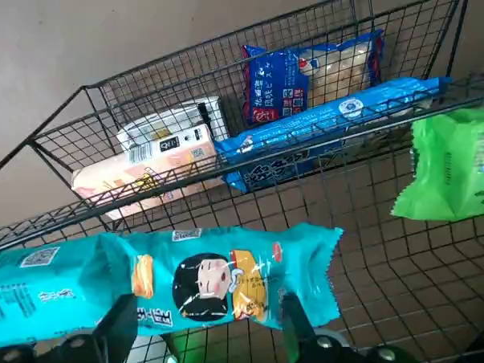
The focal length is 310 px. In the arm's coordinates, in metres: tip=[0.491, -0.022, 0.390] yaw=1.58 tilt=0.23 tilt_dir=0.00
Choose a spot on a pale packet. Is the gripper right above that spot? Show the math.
Pale packet: at (164, 157)
Spot straight below the gripper: (211, 303)
Error right in the picture ~ -0.058 m
Error up in the picture ~ 0.033 m
Picture right, in the arm's axes = (cos(yaw), sin(yaw)) = (cos(1.58), sin(1.58)) = (-0.009, 1.000)
Picture up, in the arm's axes = (-sin(yaw), cos(yaw)) = (-1.000, -0.009)
Move = error right * picture right + error up * picture up = -0.058 * (-0.009, 1.000) + 0.033 * (-1.000, -0.009) = (-0.032, -0.058) m
New position = tip + move = (0.491, -0.022) + (-0.032, -0.058) = (0.459, -0.080) m
Distance to move = sqrt((-0.032)**2 + (-0.058)**2) = 0.066 m
Lined up (within 0.02 m)? 0.066 >= 0.02, so no
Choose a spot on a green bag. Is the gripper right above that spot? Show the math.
Green bag: at (443, 169)
Spot straight below the gripper: (211, 303)
Error right in the picture ~ 0.106 m
Error up in the picture ~ 0.068 m
Picture right, in the arm's axes = (cos(yaw), sin(yaw)) = (cos(1.58), sin(1.58)) = (-0.009, 1.000)
Picture up, in the arm's axes = (-sin(yaw), cos(yaw)) = (-1.000, -0.009)
Move = error right * picture right + error up * picture up = 0.106 * (-0.009, 1.000) + 0.068 * (-1.000, -0.009) = (-0.069, 0.105) m
New position = tip + move = (0.491, -0.022) + (-0.069, 0.105) = (0.422, 0.083) m
Distance to move = sqrt((-0.069)**2 + 0.105**2) = 0.126 m
Lined up (within 0.02 m)? 0.126 >= 0.02, so no
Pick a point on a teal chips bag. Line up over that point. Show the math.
Teal chips bag: at (211, 279)
Spot straight below the gripper: (211, 303)
Error right in the picture ~ 0.000 m
Error up in the picture ~ 0.019 m
Picture right, in the arm's axes = (cos(yaw), sin(yaw)) = (cos(1.58), sin(1.58)) = (-0.009, 1.000)
Picture up, in the arm's axes = (-sin(yaw), cos(yaw)) = (-1.000, -0.009)
Move = error right * picture right + error up * picture up = 0.000 * (-0.009, 1.000) + 0.019 * (-1.000, -0.009) = (-0.019, 0.000) m
New position = tip + move = (0.491, -0.022) + (-0.019, 0.000) = (0.472, -0.022) m
Distance to move = sqrt((-0.019)**2 + 0.000**2) = 0.019 m
Lined up already (within 0.02 m)? 0.019 < 0.02, so yes
